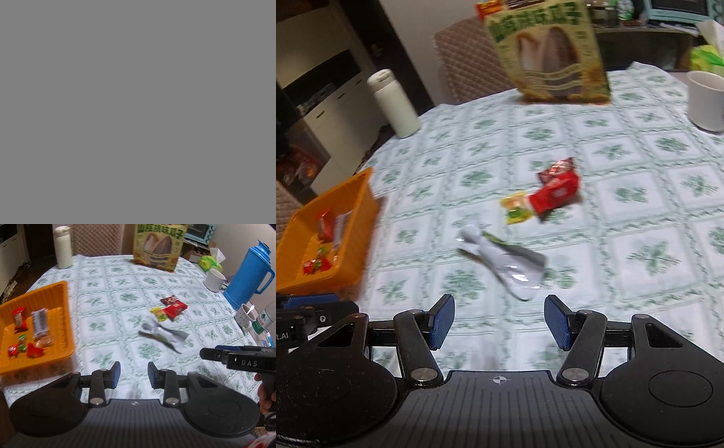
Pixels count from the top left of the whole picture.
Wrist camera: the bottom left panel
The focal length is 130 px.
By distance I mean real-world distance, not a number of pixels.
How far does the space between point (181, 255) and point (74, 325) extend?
1.323 m

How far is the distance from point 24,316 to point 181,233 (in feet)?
1.928

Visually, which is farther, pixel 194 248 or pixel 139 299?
pixel 194 248

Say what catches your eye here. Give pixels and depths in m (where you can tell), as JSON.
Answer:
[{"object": "white flask", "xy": [63, 248], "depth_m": 0.360}, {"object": "orange tray", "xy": [66, 307], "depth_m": 0.230}, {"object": "long clear packet", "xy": [39, 322]}, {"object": "red packet", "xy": [176, 308], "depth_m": 0.329}, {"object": "big sunflower-seed bag", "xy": [158, 246], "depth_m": 0.412}, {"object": "yellow-green candy", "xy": [159, 313], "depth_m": 0.328}]

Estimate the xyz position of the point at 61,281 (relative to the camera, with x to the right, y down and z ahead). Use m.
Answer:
(-0.185, -0.130, 0.271)

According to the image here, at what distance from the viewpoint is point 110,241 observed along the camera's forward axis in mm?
901

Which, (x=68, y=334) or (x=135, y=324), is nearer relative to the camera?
(x=68, y=334)

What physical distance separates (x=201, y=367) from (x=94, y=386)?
0.270m

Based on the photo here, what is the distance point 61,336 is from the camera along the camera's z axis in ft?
0.860

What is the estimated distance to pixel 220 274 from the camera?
45.1cm

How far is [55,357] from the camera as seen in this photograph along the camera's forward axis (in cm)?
17.3

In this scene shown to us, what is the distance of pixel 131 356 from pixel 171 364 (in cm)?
8.8

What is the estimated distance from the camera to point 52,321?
10.98 inches

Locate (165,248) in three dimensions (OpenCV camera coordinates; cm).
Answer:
(12.0, -33.2, 41.5)

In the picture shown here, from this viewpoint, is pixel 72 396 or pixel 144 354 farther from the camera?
pixel 144 354

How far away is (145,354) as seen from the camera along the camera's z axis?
10.66 inches

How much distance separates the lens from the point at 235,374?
0.264 meters

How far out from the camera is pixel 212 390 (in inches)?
2.50
